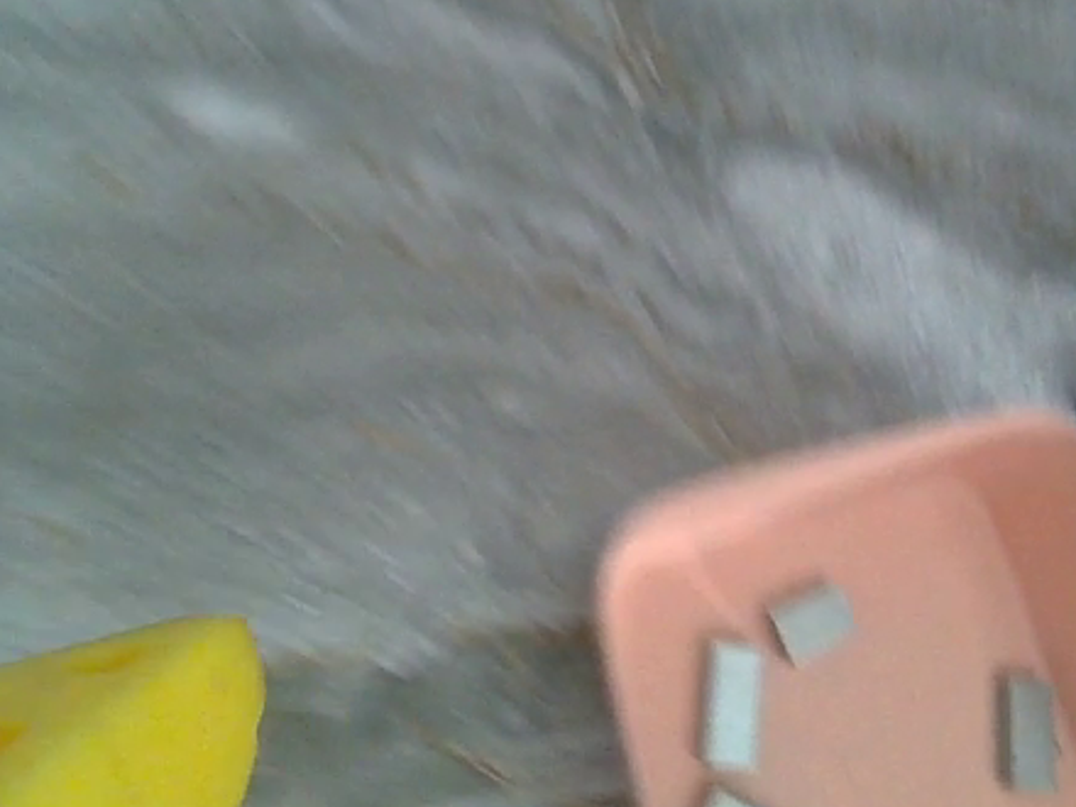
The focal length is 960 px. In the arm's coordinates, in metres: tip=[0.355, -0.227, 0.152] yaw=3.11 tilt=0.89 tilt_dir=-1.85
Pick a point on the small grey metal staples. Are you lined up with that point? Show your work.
Small grey metal staples: at (732, 703)
Spot straight below the gripper: (504, 702)
Gap right in the picture ≈ 0.052 m
Gap up in the picture ≈ 0.000 m
Picture right, in the arm's axes = (cos(yaw), sin(yaw)) = (cos(3.11), sin(3.11)) = (-1.000, 0.032)
Picture up, in the arm's axes = (-sin(yaw), cos(yaw)) = (-0.032, -1.000)
Move = gap right · picture right + gap up · picture up = 0.052 · (-1.000, 0.032) + 0.000 · (-0.032, -1.000) = (-0.052, 0.002) m
Target = tip + move = (0.355, -0.227) + (-0.052, 0.002) = (0.303, -0.225) m
Distance to move = √((-0.052)² + 0.002²) = 0.052 m
Lined up (within 0.02 m)? 0.052 ≥ 0.02, so no
